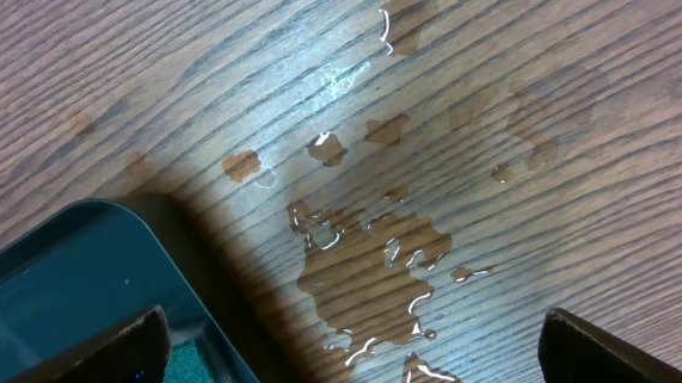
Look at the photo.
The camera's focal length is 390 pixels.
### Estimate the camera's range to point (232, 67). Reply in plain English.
Around 18.2 cm.

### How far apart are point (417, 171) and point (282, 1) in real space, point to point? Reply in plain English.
Close to 10.0 cm.

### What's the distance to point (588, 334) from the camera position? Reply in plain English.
Its depth is about 7.6 cm.

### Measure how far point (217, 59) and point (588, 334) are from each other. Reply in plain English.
Looks like 17.6 cm.

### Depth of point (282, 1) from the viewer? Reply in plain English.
It's about 17.5 cm away.

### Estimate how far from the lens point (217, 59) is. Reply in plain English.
It's roughly 18.2 cm from the lens.

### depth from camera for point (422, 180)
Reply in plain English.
Somewhere near 19.0 cm.

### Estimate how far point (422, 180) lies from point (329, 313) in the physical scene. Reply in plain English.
8.7 cm

